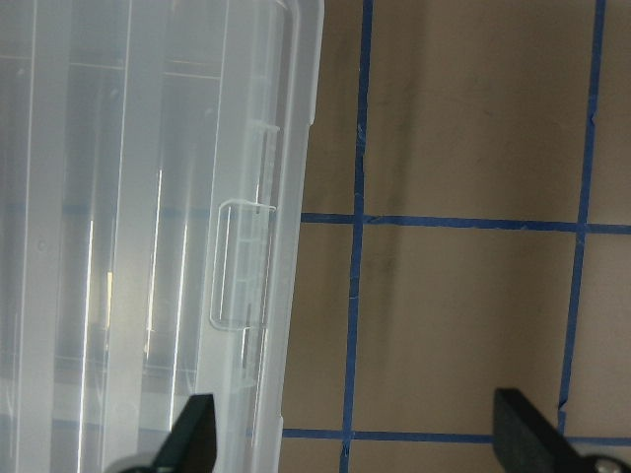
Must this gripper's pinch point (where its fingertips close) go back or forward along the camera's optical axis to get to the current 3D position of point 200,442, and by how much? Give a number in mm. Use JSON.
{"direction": "back", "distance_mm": 31}

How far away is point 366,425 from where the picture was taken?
0.507 meters

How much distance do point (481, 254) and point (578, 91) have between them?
7.64 inches

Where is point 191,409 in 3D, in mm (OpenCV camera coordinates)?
(-36, 50, 133)

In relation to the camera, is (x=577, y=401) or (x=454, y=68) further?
(x=577, y=401)

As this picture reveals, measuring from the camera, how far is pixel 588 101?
1.546 ft

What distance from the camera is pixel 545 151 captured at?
0.477 metres

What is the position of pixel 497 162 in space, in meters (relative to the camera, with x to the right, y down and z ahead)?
(0.187, -0.078, 0.477)

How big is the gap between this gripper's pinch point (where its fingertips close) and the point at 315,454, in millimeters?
397

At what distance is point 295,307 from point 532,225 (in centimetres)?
26.7

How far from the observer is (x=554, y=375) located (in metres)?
0.504

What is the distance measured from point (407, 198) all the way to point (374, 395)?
0.716 ft

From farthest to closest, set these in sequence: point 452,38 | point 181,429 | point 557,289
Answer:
point 557,289, point 452,38, point 181,429

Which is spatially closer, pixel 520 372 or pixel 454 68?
pixel 454 68

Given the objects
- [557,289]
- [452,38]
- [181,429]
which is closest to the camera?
[181,429]

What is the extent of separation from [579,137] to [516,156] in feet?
0.224

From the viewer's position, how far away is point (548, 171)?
0.479m

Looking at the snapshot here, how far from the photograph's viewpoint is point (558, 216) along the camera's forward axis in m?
0.484

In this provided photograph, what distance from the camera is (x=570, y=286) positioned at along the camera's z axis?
1.616ft

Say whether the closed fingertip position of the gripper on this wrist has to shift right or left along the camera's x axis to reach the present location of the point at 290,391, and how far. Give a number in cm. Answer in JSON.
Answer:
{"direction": "left", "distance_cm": 4.2}

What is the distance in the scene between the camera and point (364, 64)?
465mm

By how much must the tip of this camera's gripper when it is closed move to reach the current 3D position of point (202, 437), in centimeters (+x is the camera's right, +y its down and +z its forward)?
(-4.4, -0.1, -3.0)

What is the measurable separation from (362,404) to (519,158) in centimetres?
31.2

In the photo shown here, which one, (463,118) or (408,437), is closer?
(463,118)

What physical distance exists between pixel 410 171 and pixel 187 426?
39.6 centimetres

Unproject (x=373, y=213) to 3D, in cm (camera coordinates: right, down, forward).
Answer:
(5.8, -2.4, 48.2)

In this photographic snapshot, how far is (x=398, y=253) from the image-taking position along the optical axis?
0.487 metres
